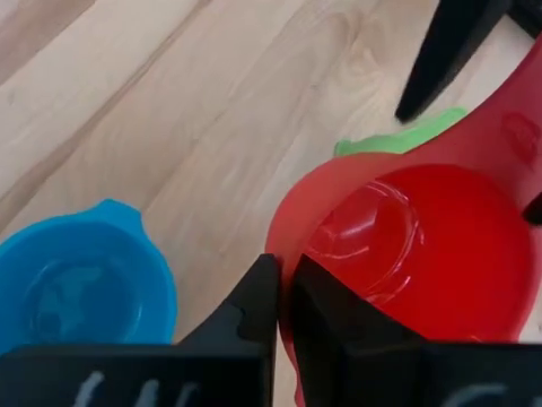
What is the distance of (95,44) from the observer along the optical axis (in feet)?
0.64

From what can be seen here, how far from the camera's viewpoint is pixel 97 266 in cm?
16.2

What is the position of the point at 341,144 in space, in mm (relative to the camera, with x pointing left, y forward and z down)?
(-45, 244, -39)

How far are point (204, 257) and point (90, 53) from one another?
0.416 feet

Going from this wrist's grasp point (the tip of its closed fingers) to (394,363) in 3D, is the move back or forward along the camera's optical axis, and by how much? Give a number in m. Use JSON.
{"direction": "back", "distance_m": 0.066}

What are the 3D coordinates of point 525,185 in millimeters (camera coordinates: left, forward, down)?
(-67, 102, -5)

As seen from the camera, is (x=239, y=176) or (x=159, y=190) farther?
(x=239, y=176)

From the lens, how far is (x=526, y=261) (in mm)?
109

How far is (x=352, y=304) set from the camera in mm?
73

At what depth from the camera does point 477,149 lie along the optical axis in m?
0.10

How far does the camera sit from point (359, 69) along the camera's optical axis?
0.27m

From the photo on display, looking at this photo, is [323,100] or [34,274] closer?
[34,274]

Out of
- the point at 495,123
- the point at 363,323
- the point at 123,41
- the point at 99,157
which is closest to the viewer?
the point at 363,323

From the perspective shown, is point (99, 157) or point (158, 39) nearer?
point (99, 157)

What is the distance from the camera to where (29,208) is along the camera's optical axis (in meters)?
0.16

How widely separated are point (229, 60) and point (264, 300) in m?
0.19

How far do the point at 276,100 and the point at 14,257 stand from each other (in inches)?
6.60

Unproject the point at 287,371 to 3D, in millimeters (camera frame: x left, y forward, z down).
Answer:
(-8, 191, 88)

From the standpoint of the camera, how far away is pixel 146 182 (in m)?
0.19

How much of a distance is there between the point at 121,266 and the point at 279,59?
0.17m

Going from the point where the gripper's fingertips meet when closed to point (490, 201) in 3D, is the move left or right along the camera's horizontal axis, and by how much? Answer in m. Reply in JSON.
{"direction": "right", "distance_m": 0.061}

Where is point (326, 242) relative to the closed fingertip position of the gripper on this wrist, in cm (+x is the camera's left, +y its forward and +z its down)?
(-1.8, 2.0, -0.6)

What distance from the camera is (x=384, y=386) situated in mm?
46

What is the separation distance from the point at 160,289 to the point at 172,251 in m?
0.04

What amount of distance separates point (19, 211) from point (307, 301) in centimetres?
14.9

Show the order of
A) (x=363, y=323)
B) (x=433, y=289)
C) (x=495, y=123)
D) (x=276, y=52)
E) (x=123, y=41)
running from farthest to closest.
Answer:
(x=276, y=52) → (x=123, y=41) → (x=433, y=289) → (x=495, y=123) → (x=363, y=323)

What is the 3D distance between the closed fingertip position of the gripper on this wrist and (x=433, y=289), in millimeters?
59
